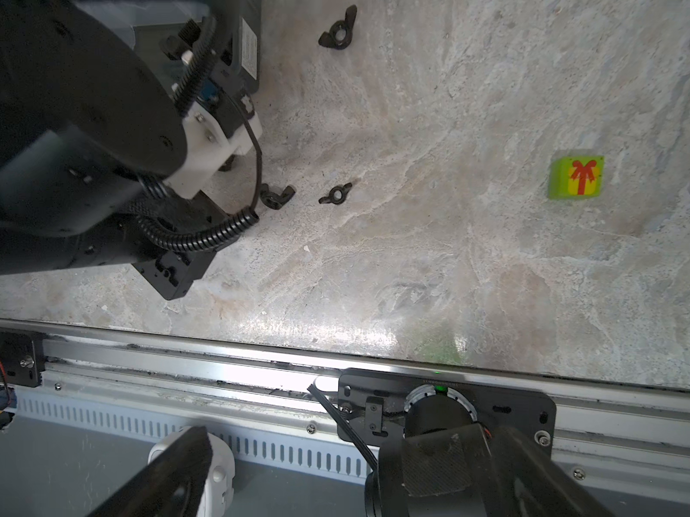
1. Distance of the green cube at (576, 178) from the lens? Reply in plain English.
The estimated depth of the green cube at (576, 178) from the camera is 22.6 cm.
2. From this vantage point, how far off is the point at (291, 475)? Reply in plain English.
From the viewpoint of this photo, the point at (291, 475) is 32.2 cm away.
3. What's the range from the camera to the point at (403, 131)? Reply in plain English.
By my estimate, the point at (403, 131) is 27.3 cm from the camera.
